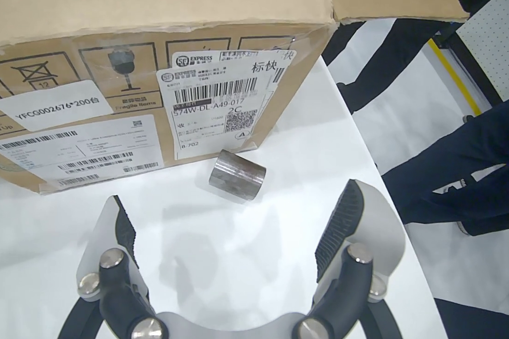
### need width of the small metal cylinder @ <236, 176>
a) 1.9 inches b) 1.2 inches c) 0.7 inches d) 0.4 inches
a

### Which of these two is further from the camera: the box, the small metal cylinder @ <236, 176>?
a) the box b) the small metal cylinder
b

